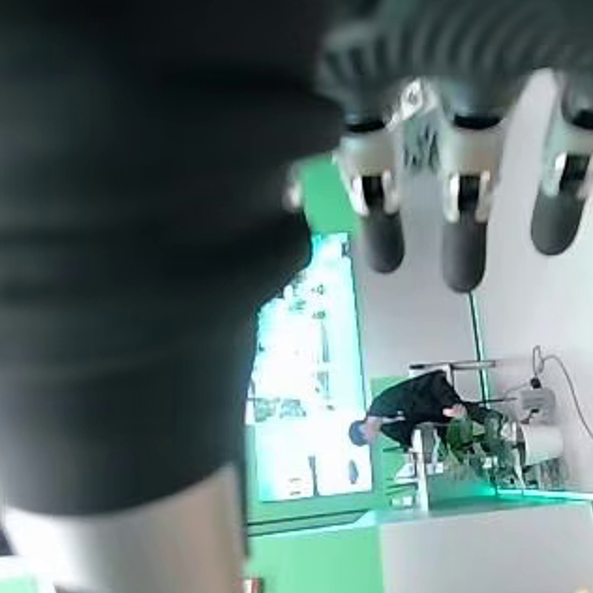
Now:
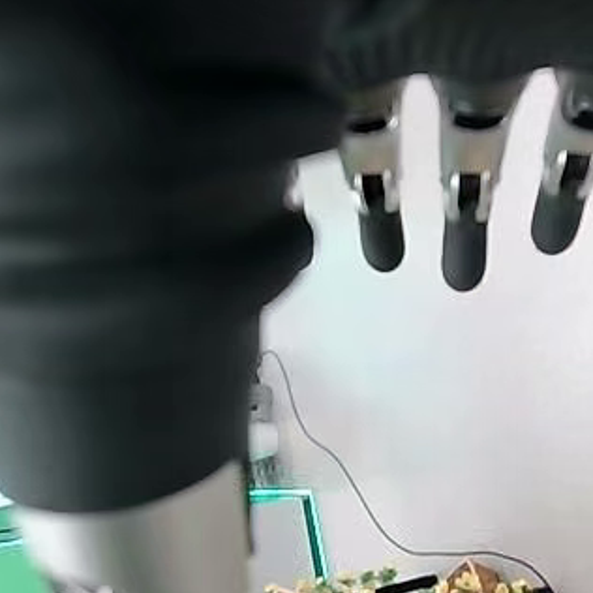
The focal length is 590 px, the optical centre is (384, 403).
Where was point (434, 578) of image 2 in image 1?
out of view
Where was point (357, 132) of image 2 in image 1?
on the gripper
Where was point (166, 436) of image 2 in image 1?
on the gripper
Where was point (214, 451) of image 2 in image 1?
on the gripper
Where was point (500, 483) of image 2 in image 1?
out of view
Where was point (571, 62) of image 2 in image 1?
on the gripper
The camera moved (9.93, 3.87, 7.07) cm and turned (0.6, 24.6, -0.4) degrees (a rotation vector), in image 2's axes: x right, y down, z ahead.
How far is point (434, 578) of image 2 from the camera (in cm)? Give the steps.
Match in image 1: out of view, so can't triangulate
Depth ~ 158.7 cm
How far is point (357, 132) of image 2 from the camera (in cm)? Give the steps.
Match in image 1: it moves with the camera, so can't triangulate
Depth ~ 14.0 cm
